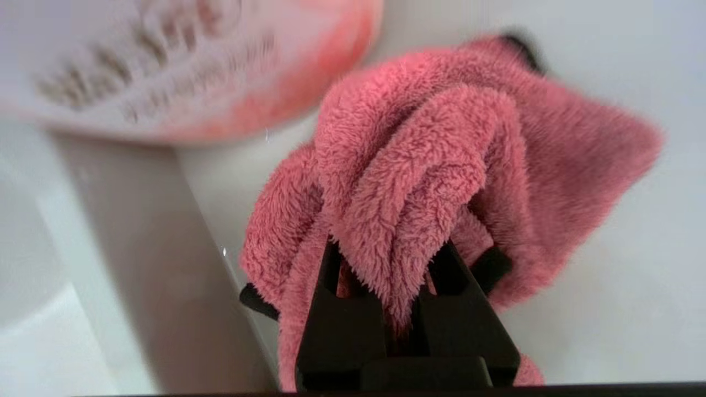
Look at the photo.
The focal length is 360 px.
Q1. Depth to the surface at (246, 200), please. Tell me briefly.
A1. About 6.5 inches from the camera.

Q2. Is the surface at (285, 141) at less than 10 inches from the camera? Answer yes or no.
A2. Yes

Q3. Quick one: depth of the surface at (109, 150)? Tell me briefly.
A3. 5.4 inches, roughly.

Q4. Depth of the surface at (305, 129) from the viewer? Tell me briefly.
A4. Maybe 6.2 inches.

Q5. Please report the distance between the lens and the surface at (244, 158). Tell me briefly.
A5. Estimated at 6.4 inches.

